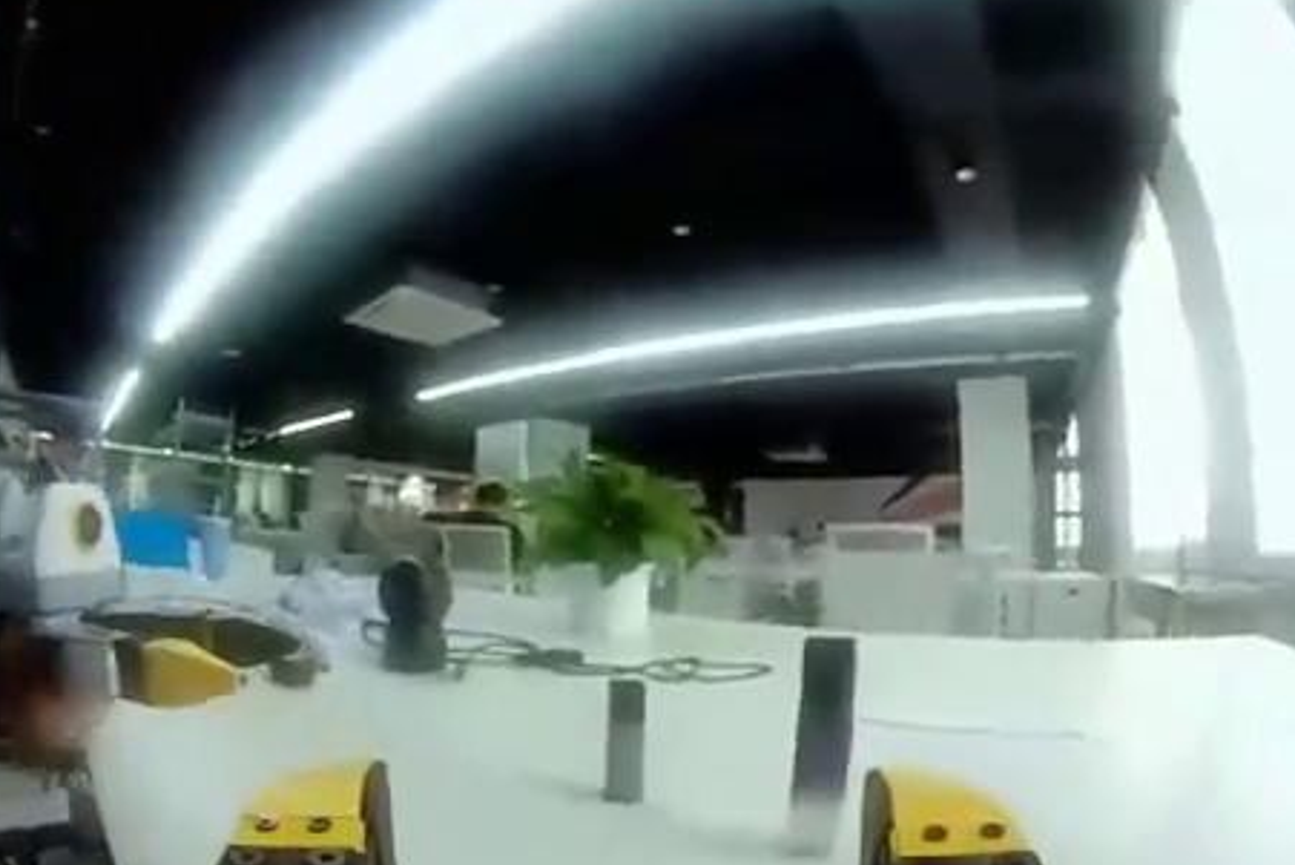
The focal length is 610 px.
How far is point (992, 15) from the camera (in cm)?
146.5
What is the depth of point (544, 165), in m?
2.63
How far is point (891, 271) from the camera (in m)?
3.38
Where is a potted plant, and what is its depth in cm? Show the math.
Pixel: (604, 521)
Endpoints: (569, 568), (690, 486)
Span in the image = √((690 − 569)² + (568 − 486)²) = 146 px
Physical span ≈ 25.0 cm
Depth = focal length × physical span / span in the image = 610 × 25.0 / 146 = 104.5 cm
